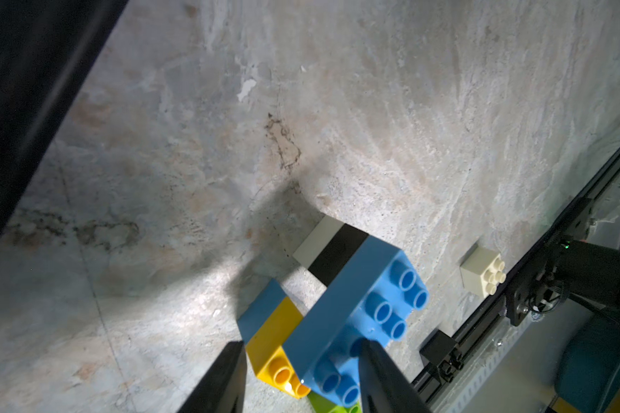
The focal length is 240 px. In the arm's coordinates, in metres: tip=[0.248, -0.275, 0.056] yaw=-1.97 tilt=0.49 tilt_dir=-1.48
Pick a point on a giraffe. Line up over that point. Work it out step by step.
Giraffe: pixel (347, 313)
Going straight down, the gripper lands at: (300, 351)
Error right in the image ≈ 0.016 m
Error up in the image ≈ 0.016 m
Image right, in the arm's axes = (cos(yaw), sin(yaw)) = (cos(-1.97), sin(-1.97)) = (-0.389, -0.921)
Image up, in the arm's axes = (-sin(yaw), cos(yaw)) = (0.921, -0.389)
Move = error right × image right + error up × image up = 0.016 × (-0.389, -0.921) + 0.016 × (0.921, -0.389) = (0.009, -0.021) m
Target = tip + move = (0.248, -0.275) + (0.009, -0.021) = (0.257, -0.296) m
Distance to move = √(0.009² + (-0.021)²) = 0.023 m
Lined up before the move (within 0.02 m)? 0.023 ≥ 0.02, so no
